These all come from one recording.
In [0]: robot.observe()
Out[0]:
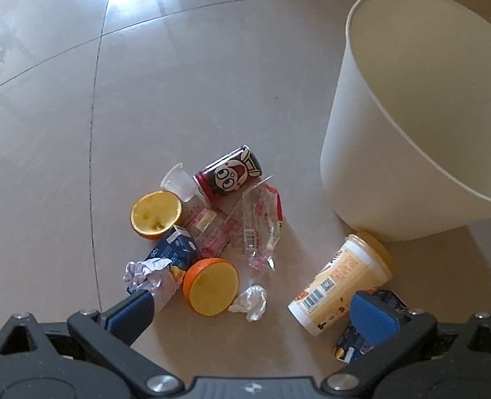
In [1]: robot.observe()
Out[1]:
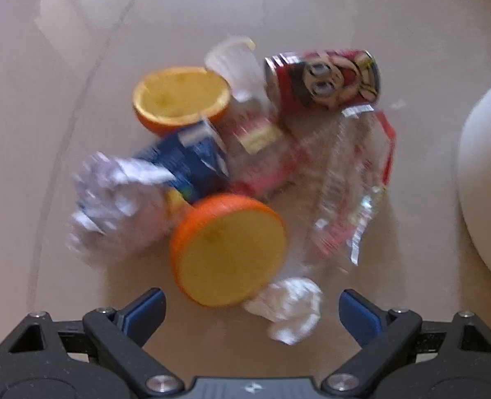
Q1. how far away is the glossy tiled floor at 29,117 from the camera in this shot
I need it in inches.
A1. Maybe 11.3 inches.

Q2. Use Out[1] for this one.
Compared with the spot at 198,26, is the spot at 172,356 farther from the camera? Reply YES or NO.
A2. NO.

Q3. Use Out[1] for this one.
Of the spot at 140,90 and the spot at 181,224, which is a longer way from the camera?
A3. The spot at 140,90 is further away.

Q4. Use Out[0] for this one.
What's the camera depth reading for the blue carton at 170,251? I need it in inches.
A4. The camera is 15.1 inches from the blue carton at 170,251.

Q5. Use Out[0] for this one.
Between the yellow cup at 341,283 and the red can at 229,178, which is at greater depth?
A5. Farther: the red can

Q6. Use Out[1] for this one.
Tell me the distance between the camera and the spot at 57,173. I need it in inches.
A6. That's 10.4 inches.

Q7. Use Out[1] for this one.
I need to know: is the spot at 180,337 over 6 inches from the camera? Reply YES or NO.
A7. YES.

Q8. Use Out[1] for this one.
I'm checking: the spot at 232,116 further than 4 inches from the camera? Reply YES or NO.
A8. YES.

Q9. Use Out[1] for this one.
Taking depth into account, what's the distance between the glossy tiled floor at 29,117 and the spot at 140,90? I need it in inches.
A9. I get 7.0 inches.

